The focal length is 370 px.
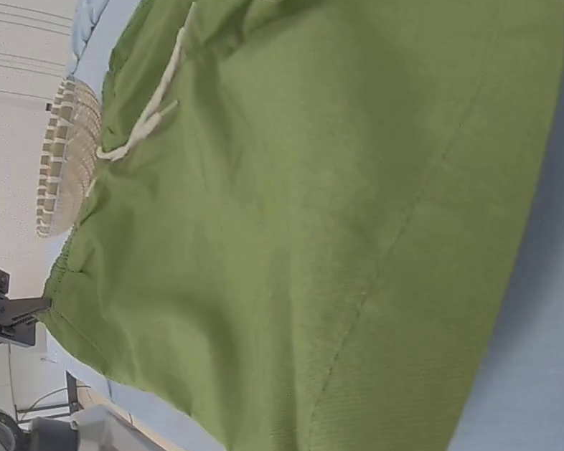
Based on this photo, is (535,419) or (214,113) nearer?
(535,419)

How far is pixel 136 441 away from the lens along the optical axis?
0.367 meters

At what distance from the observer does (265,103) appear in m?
0.197

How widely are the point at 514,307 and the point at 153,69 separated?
37.5 centimetres

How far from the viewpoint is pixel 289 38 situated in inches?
7.57

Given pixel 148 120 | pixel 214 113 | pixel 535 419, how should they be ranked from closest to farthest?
pixel 535 419
pixel 214 113
pixel 148 120

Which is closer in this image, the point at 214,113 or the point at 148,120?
the point at 214,113

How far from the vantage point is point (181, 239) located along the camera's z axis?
10.41 inches

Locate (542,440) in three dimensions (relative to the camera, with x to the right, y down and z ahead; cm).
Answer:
(8.3, 6.4, 8.6)

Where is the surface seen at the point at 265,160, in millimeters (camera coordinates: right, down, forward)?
(-8, -33, 195)

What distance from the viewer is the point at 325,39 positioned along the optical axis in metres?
0.169

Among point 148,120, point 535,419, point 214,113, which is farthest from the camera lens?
point 148,120

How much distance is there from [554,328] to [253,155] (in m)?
0.169

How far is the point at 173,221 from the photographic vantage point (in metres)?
0.280

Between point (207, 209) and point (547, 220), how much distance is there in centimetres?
19.3

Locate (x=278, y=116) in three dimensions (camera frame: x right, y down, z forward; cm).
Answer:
(-0.2, -5.2, 18.2)

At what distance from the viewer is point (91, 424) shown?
17.42 inches

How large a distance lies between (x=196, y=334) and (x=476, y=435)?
6.21 inches

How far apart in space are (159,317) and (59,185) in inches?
16.29

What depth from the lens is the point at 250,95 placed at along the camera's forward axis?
0.217 metres

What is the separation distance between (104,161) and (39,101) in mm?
2407

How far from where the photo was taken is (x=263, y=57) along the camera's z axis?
20.9cm
